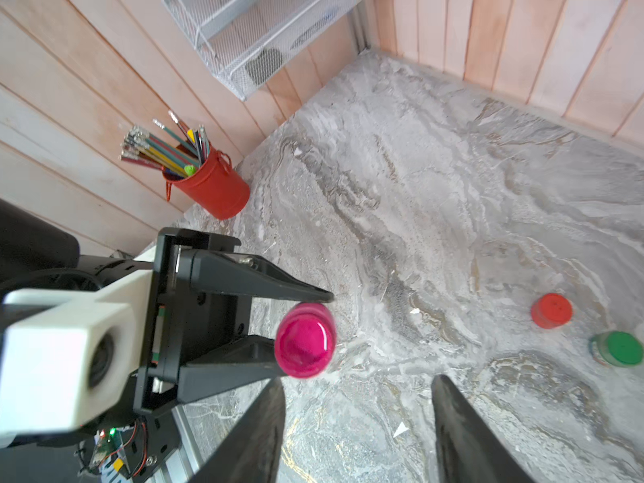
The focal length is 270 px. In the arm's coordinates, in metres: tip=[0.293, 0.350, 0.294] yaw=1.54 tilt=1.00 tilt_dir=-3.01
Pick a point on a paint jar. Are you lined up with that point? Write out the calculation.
Paint jar: at (616, 347)
Where the gripper would land if lowered vertically: (418, 399)
Offset right in the image ≈ 0.207 m
Offset up in the image ≈ 0.043 m
Image right, in the arm's axes = (cos(yaw), sin(yaw)) = (cos(1.54), sin(1.54)) = (0.031, 1.000)
Image up, in the arm's axes = (-sin(yaw), cos(yaw)) = (-1.000, 0.031)
Move = offset right * image right + offset up * image up = 0.207 * (0.031, 1.000) + 0.043 * (-1.000, 0.031) = (-0.037, 0.208) m
Goal = tip + move = (0.293, 0.350) + (-0.037, 0.208) = (0.256, 0.558) m
Length of the move = sqrt((-0.037)^2 + 0.208^2) = 0.211 m
Lined up (within 0.02 m)? 0.211 >= 0.02, so no
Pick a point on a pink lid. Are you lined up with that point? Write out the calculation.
Pink lid: at (305, 341)
Where the gripper would land if lowered vertically: (418, 399)
Offset right in the image ≈ -0.045 m
Offset up in the image ≈ 0.026 m
Image right, in the arm's axes = (cos(yaw), sin(yaw)) = (cos(1.54), sin(1.54)) = (0.031, 1.000)
Image up, in the arm's axes = (-sin(yaw), cos(yaw)) = (-1.000, 0.031)
Move = offset right * image right + offset up * image up = -0.045 * (0.031, 1.000) + 0.026 * (-1.000, 0.031) = (-0.027, -0.044) m
Goal = tip + move = (0.293, 0.350) + (-0.027, -0.044) = (0.266, 0.306) m
Length of the move = sqrt((-0.027)^2 + (-0.044)^2) = 0.052 m
Lined up (within 0.02 m)? 0.052 >= 0.02, so no
